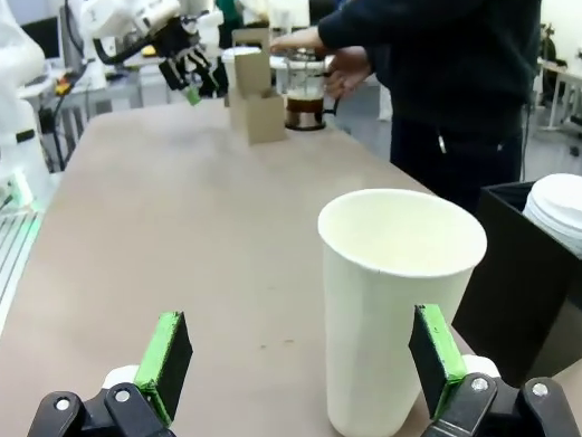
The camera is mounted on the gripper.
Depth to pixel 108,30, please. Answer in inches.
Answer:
27.6 inches
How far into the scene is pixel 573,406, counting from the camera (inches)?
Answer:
10.2 inches
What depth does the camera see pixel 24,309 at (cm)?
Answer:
36.8 centimeters
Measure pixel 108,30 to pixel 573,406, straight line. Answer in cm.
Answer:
92.2 centimeters
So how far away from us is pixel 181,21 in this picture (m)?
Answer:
0.694 meters
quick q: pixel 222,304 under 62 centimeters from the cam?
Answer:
Yes
